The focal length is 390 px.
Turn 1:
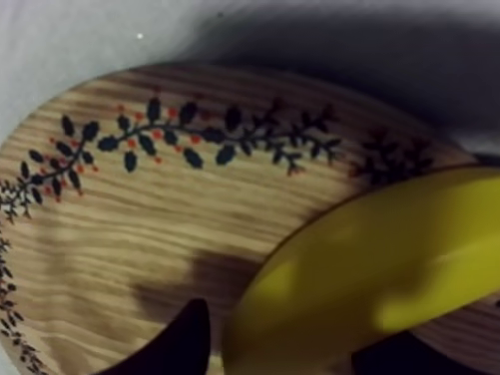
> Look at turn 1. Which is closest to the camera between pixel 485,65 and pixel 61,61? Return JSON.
{"answer": "pixel 485,65"}
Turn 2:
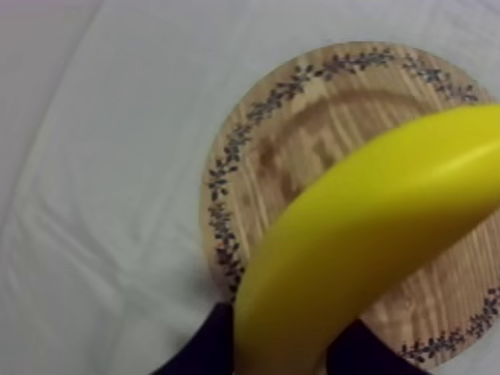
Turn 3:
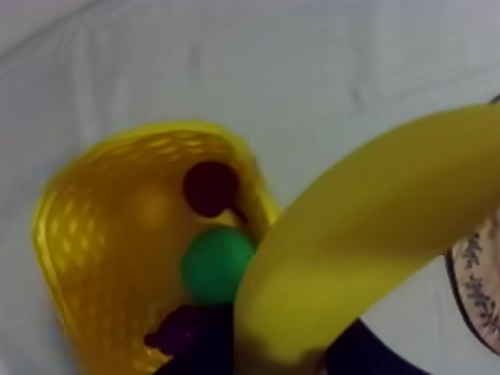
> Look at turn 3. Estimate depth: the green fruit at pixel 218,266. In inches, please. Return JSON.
{"answer_in": 12.1}
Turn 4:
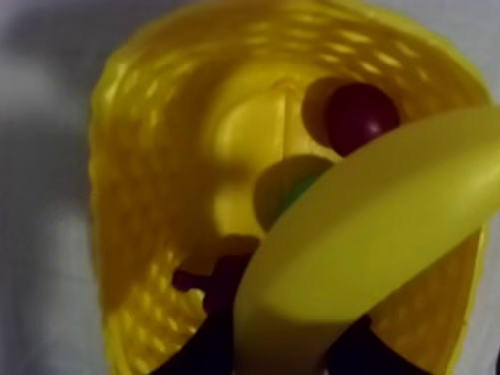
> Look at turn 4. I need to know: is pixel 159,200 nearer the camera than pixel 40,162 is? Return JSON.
{"answer": true}
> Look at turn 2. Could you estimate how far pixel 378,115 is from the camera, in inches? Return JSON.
{"answer_in": 11.5}
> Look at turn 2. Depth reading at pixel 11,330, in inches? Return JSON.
{"answer_in": 16.3}
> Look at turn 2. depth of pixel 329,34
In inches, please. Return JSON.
{"answer_in": 12.4}
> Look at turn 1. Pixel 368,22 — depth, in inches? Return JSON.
{"answer_in": 3.0}
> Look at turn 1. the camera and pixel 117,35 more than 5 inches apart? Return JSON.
{"answer": false}
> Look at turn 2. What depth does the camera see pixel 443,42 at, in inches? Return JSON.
{"answer_in": 11.4}
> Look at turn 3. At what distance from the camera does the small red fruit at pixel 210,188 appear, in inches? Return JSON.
{"answer_in": 13.1}
